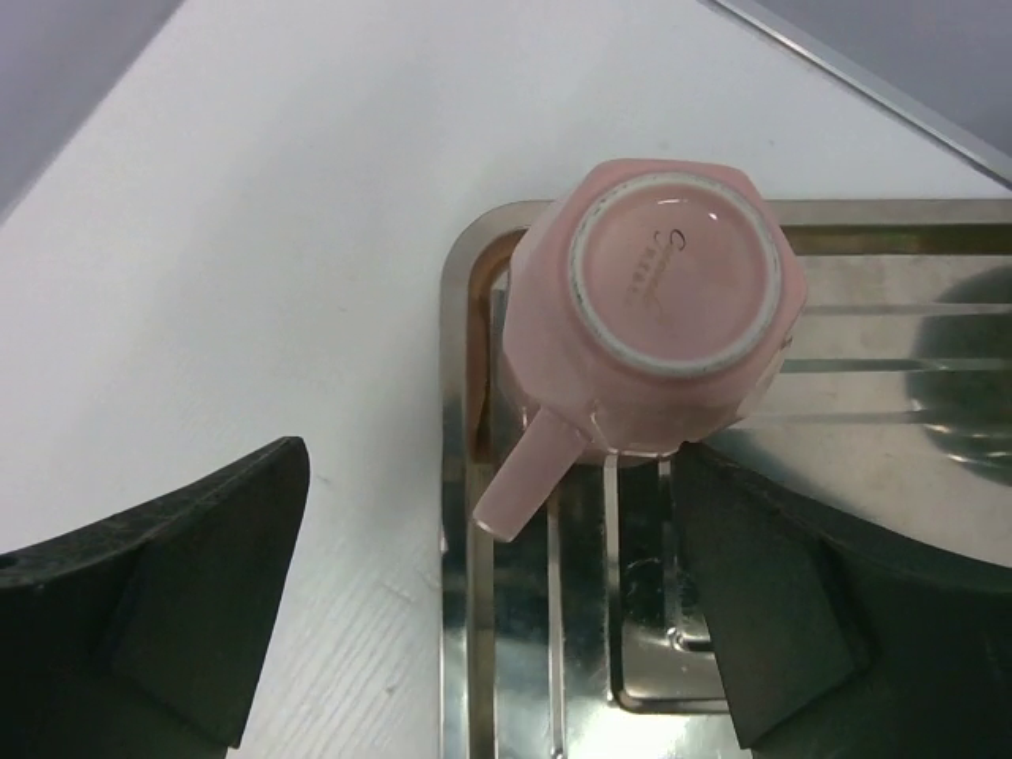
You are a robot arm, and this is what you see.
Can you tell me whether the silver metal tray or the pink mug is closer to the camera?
pink mug
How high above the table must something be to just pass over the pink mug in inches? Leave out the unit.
4.5
